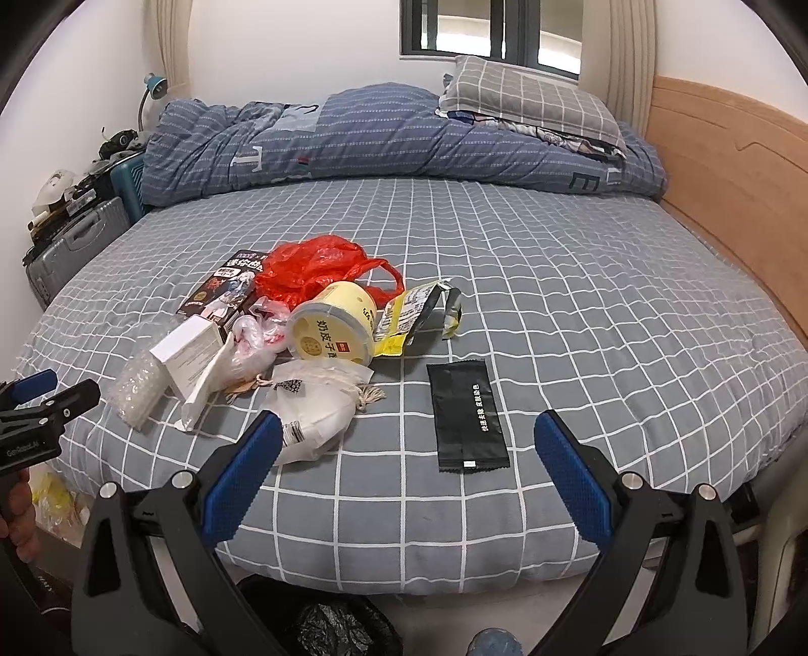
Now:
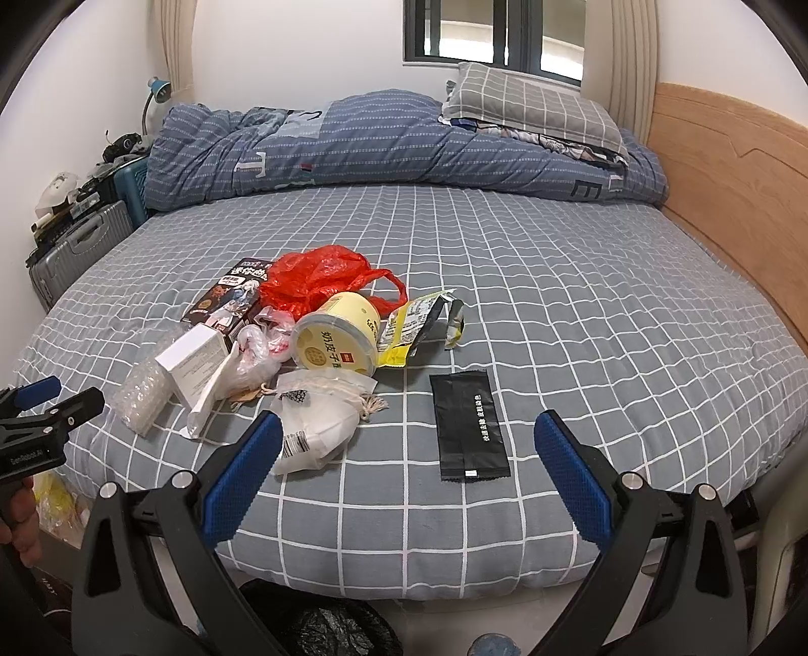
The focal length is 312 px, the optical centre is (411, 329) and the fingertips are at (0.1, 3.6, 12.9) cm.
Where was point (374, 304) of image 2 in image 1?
[371, 294]
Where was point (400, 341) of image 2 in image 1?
[396, 330]
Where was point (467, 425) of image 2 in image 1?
[466, 414]
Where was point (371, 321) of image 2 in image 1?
[367, 310]
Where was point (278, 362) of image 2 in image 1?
[273, 353]
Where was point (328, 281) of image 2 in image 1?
[324, 271]
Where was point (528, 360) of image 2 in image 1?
[527, 349]
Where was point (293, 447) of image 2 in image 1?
[287, 437]
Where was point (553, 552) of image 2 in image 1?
[554, 544]
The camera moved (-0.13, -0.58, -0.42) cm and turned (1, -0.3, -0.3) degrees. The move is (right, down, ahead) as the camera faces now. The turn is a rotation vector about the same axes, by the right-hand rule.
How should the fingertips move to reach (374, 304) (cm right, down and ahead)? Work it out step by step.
Match in image 1: (371, 294)
Lens distortion: small
Corrected for the turn = (371, 294) rotated by (-1, 0.3, 0.3) degrees = (373, 299)
Parallax in y = 299 − 304 = -5 px, too small to triangulate
Depth by eye ≈ 36.6 cm
Right of the camera = (x − centre x) × depth ÷ focal length = (374 − 411) × 36.6 ÷ 312 = -4.3 cm
Down from the camera = (y − centre y) × depth ÷ focal length = (304 − 329) × 36.6 ÷ 312 = -2.9 cm
Offset = (right, down, depth) − fingertips = (-4.3, -2.9, 36.6) − (0.1, 3.6, 12.9) = (-4.4, -6.5, 23.7) cm
Is that point where the fingertips would close? no
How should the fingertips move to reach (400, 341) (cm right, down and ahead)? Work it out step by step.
Match in image 1: (396, 330)
Lens distortion: small
Corrected for the turn = (396, 330) rotated by (-1, 0.3, 0.3) degrees = (398, 335)
Parallax in y = 335 − 341 = -6 px, too small to triangulate
Depth by eye ≈ 30.4 cm
Right of the camera = (x − centre x) × depth ÷ focal length = (400 − 411) × 30.4 ÷ 312 = -1.1 cm
Down from the camera = (y − centre y) × depth ÷ focal length = (341 − 329) × 30.4 ÷ 312 = 1.2 cm
Offset = (right, down, depth) − fingertips = (-1.1, 1.2, 30.4) − (0.1, 3.6, 12.9) = (-1.2, -2.4, 17.5) cm
Is that point where the fingertips would close? no
